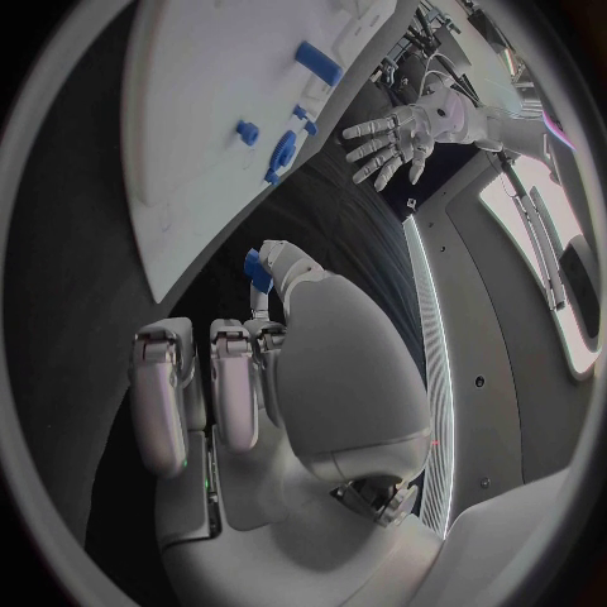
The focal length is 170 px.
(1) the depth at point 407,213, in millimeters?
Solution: Roughly 2472 millimeters.
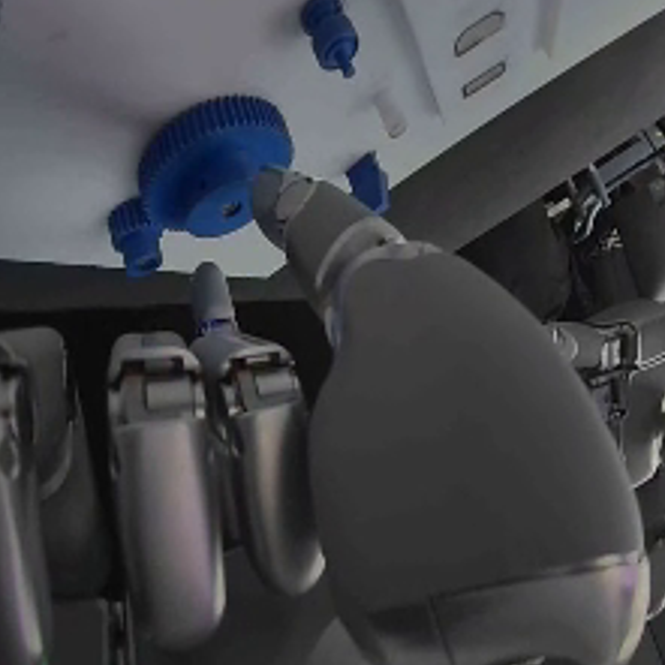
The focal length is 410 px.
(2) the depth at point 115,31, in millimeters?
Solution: Roughly 79 millimeters.
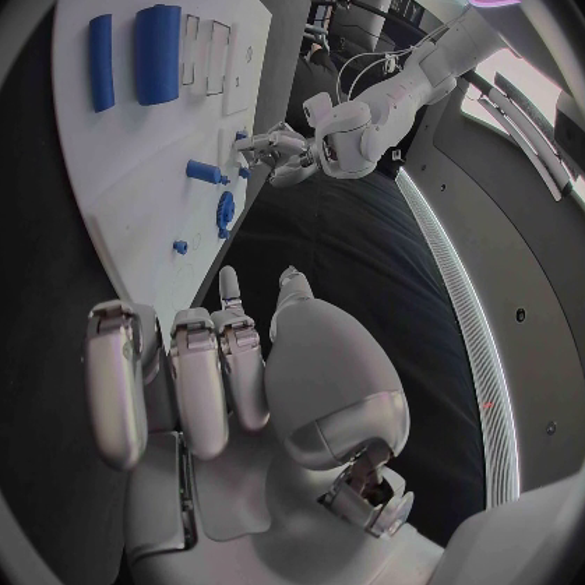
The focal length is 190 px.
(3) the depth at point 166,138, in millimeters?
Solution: Roughly 129 millimeters.
